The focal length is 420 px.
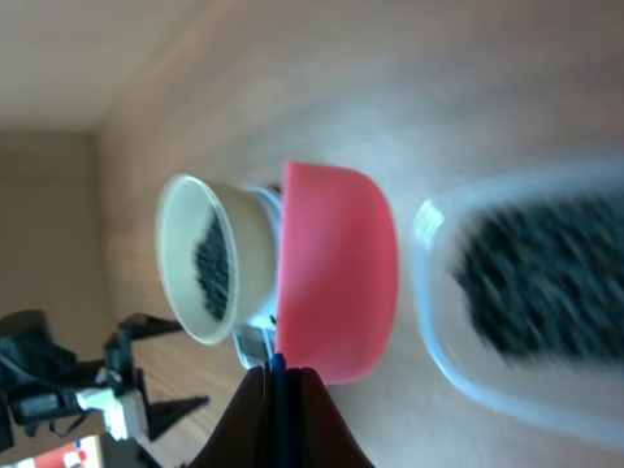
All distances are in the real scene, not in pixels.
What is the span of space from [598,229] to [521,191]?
40mm

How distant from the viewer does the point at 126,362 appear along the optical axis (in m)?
0.449

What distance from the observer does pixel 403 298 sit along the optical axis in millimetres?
353

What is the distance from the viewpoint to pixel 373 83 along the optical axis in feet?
1.162

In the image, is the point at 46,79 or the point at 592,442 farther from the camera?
the point at 46,79

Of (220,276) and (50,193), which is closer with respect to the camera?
(220,276)

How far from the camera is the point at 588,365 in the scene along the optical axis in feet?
0.757

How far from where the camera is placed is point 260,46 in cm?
46.5

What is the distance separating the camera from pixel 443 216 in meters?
0.241

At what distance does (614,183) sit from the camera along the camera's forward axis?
0.213 m

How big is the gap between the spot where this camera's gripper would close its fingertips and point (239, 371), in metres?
0.514

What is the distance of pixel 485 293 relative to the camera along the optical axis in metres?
0.253

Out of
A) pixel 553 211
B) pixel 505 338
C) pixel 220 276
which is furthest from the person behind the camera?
pixel 220 276

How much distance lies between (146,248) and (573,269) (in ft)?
2.465

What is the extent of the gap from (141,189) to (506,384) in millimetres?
737

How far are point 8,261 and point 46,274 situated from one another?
0.280 ft

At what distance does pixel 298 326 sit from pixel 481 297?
172 millimetres

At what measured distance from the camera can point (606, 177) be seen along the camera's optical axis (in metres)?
0.216

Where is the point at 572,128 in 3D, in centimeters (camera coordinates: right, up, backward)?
(15.0, 6.1, -25.1)

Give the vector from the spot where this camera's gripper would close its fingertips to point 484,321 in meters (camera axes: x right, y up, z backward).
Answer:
(0.107, -0.017, -0.160)

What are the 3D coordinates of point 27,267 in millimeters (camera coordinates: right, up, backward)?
(-678, -79, -957)

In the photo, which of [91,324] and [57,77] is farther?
[91,324]

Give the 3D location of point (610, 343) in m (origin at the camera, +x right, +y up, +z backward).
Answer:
(0.150, -0.055, -0.221)

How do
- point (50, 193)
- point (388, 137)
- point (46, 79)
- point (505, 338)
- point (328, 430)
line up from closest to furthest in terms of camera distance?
point (328, 430) < point (505, 338) < point (388, 137) < point (46, 79) < point (50, 193)

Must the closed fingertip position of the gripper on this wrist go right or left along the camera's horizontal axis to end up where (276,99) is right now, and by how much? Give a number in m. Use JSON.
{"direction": "left", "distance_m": 0.033}

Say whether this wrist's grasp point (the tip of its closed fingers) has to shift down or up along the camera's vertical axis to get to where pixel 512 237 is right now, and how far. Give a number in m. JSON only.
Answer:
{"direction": "up", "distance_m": 0.033}

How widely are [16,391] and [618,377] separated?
1.696 ft
